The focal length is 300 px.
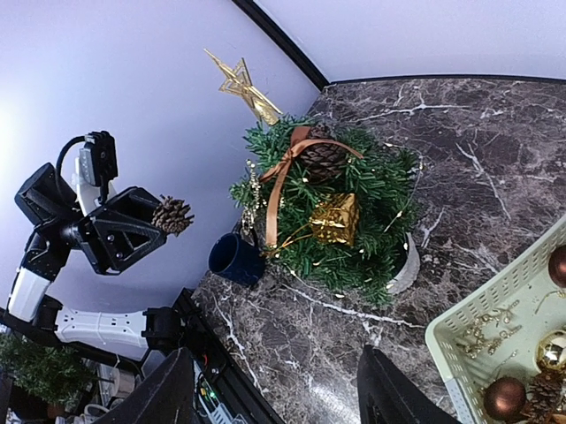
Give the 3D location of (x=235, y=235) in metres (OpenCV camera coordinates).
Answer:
(-0.077, 0.045, 0.591)

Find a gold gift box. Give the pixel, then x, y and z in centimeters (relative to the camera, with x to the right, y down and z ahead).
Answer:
[333,218], at (4.4, 0.4, 22.6)

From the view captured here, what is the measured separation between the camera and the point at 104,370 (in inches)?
28.91

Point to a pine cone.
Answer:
(323, 159)

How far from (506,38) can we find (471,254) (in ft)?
1.274

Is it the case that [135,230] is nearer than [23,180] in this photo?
Yes

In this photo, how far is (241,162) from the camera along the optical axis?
0.800 metres

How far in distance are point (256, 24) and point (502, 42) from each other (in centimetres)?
61.3

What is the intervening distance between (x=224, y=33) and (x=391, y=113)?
18.34 inches

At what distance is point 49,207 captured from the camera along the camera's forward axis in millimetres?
294

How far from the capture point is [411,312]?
1.203ft

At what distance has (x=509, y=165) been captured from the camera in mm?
350

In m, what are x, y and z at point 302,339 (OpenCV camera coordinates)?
(0.044, 0.208, 0.466)

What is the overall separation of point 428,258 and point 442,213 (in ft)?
0.241

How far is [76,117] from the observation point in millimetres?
555

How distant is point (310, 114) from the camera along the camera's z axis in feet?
2.597

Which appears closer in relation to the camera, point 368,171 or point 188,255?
point 368,171

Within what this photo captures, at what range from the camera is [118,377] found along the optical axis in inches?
27.56

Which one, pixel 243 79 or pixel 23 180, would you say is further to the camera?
pixel 23 180
